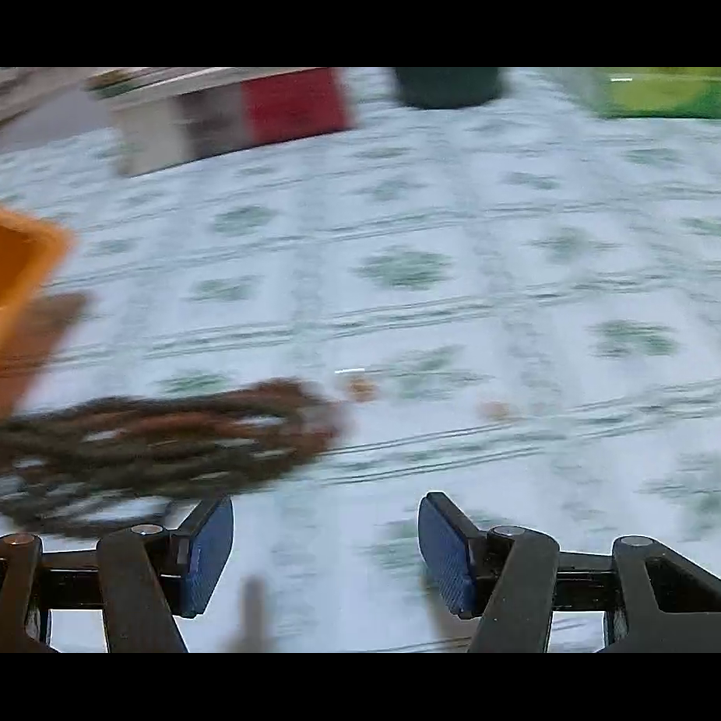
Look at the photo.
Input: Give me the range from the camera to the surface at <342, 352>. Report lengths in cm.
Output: 26.6 cm
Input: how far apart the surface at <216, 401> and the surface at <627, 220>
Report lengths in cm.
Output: 25.1 cm
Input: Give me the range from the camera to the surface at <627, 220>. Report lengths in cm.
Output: 31.2 cm
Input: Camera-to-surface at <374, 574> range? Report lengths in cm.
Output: 17.8 cm
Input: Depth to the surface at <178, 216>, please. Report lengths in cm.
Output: 40.1 cm
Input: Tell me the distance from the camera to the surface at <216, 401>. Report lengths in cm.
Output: 23.0 cm
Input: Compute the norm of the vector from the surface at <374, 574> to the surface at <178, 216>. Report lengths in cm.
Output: 31.4 cm
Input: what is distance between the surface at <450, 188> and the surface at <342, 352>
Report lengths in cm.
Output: 16.2 cm
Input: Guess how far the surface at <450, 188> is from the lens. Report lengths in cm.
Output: 36.6 cm
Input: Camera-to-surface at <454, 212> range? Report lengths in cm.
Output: 34.4 cm
